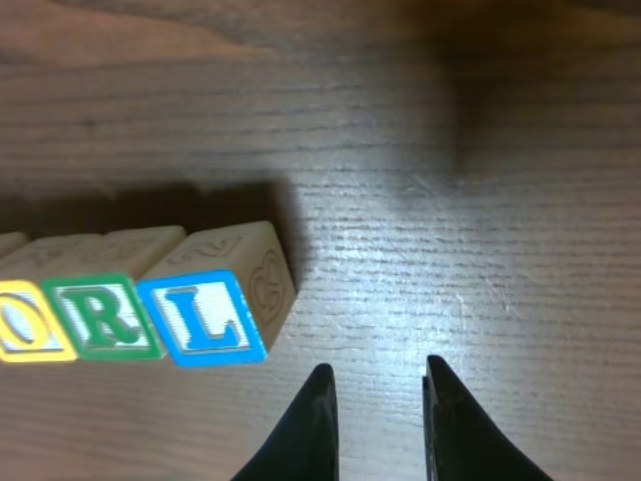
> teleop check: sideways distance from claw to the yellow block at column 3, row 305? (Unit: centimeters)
Close to 10.8 cm to the left.
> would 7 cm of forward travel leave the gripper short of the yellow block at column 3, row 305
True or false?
false
